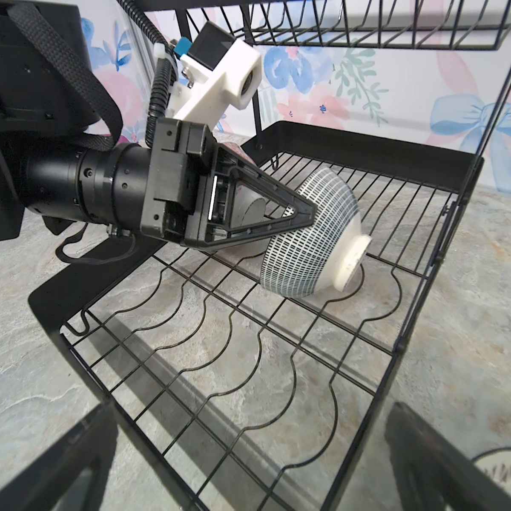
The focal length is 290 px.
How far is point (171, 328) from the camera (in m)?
0.306
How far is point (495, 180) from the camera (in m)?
0.406
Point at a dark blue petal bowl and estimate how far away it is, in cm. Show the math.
Location: (314, 239)
Edge pixels: (291, 297), (349, 188)
Size in the image = √((349 - 291)² + (297 - 188)²) = 123 px
Actual size ≈ 9.4 cm
Depth = focal length × actual size / size in the image = 290 × 9.4 / 123 = 22.2 cm
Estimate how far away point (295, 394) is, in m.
0.244
